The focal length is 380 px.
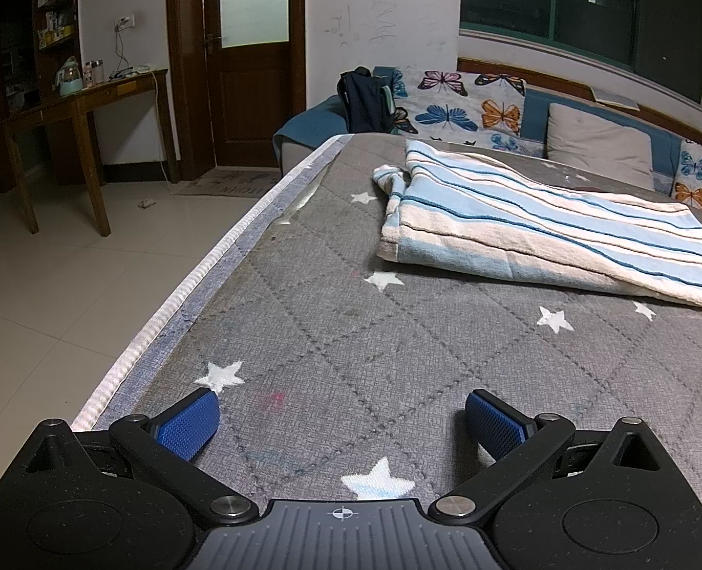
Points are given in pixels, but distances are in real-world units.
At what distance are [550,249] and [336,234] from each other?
0.15 metres

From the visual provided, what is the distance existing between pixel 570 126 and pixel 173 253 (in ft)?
6.44

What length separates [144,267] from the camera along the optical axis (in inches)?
60.00

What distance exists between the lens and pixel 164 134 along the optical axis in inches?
85.83

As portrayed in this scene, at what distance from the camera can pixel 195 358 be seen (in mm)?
179

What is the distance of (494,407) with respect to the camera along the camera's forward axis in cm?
11.5

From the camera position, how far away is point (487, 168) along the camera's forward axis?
366 mm

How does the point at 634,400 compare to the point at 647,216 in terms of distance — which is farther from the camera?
the point at 647,216

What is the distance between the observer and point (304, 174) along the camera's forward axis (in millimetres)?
388

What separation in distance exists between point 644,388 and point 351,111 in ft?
4.20

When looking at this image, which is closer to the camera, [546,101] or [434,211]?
[434,211]

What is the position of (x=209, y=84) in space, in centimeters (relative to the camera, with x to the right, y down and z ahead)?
(-94.9, -137.5, 219.7)

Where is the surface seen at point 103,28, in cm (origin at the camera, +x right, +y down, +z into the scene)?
(-167.5, -179.8, 174.8)

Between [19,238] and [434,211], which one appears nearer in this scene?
[434,211]

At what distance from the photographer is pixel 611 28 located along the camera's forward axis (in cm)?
174.4

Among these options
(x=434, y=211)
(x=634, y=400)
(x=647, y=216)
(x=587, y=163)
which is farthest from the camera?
(x=587, y=163)

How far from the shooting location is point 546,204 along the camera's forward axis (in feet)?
1.05

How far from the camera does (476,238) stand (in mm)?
239

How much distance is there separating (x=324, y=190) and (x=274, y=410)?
240mm

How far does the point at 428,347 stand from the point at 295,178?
25.3cm

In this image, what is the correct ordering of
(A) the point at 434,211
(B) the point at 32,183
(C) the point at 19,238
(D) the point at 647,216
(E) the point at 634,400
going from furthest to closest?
1. (B) the point at 32,183
2. (C) the point at 19,238
3. (D) the point at 647,216
4. (A) the point at 434,211
5. (E) the point at 634,400

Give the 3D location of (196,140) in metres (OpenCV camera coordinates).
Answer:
(-1.022, -0.975, 2.261)

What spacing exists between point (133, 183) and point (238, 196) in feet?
3.30
